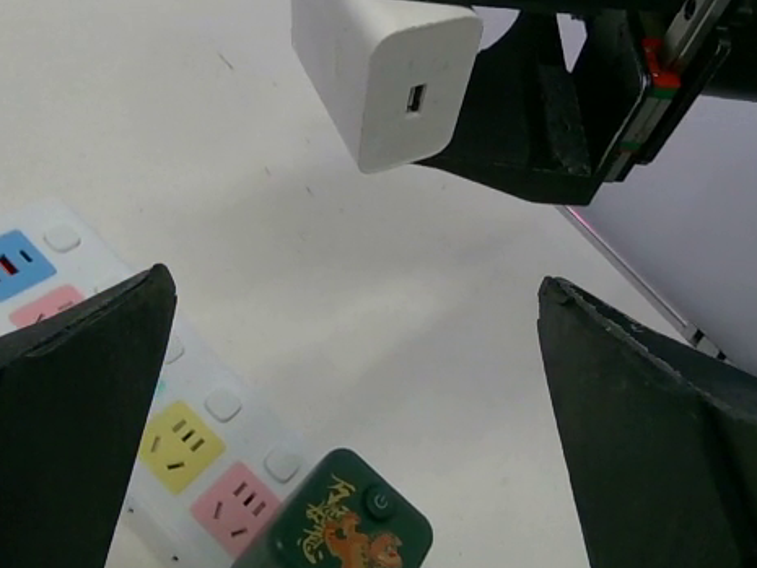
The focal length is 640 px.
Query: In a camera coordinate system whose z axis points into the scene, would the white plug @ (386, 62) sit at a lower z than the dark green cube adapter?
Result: Yes
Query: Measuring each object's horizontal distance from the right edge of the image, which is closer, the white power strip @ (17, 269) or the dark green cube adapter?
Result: The dark green cube adapter
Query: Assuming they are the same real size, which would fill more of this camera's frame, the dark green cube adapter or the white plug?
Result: The white plug
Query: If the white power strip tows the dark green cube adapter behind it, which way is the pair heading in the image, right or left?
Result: Left
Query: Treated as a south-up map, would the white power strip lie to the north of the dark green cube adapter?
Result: No
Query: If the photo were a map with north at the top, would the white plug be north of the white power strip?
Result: Yes
